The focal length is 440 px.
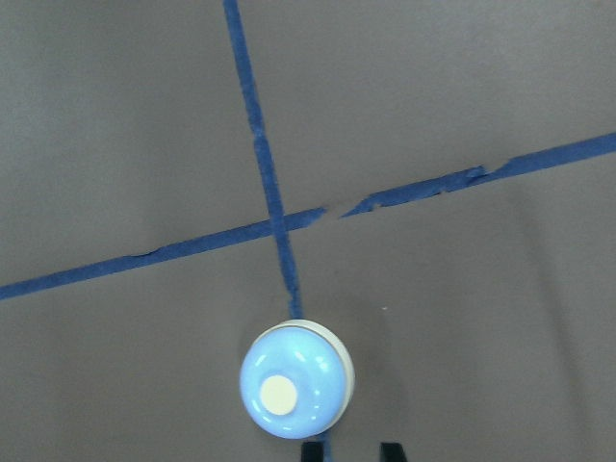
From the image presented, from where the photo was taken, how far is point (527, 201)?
24.2cm

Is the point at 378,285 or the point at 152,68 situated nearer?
the point at 378,285

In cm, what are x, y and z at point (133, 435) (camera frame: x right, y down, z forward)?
(-11.8, 13.9, 29.9)

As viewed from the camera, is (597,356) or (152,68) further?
(152,68)

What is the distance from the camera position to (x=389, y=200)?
0.262 meters

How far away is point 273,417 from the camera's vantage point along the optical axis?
0.764 ft

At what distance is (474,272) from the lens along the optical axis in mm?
247

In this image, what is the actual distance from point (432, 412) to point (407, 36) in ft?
0.716

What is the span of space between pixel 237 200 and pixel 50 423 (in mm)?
212

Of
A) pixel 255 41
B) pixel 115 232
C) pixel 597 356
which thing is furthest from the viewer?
pixel 115 232

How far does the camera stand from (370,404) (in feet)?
0.848

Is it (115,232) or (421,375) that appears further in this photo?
(115,232)

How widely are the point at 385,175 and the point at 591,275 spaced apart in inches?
4.76

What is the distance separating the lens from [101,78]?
1.052ft

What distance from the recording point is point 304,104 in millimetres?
279

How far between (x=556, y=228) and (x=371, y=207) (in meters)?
0.100

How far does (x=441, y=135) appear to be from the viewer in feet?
0.840

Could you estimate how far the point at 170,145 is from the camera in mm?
303

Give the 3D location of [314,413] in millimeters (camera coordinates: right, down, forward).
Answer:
(3, 95, 230)

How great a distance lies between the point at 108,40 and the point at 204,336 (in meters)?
0.222

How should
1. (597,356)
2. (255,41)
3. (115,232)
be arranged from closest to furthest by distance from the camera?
(597,356) < (255,41) < (115,232)

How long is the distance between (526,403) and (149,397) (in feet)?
0.758

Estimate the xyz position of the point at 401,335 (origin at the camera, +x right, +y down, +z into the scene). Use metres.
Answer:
(0.053, 0.061, 0.256)
